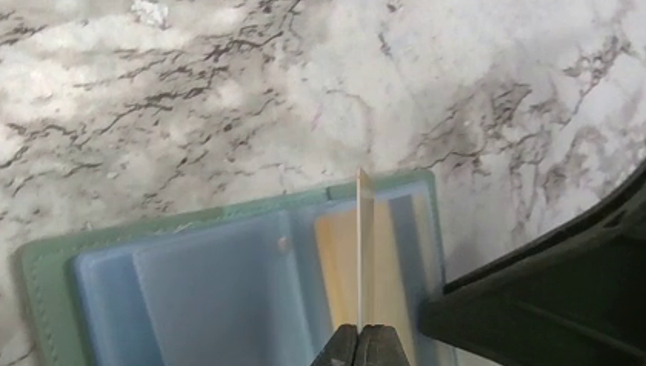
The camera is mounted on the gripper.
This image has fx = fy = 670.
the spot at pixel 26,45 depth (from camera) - 17.8 centimetres
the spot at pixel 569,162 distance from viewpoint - 36.5 centimetres
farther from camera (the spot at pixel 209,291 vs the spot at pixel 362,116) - The spot at pixel 362,116
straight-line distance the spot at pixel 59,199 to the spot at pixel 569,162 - 27.8 centimetres
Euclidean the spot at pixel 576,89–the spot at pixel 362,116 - 18.0 centimetres
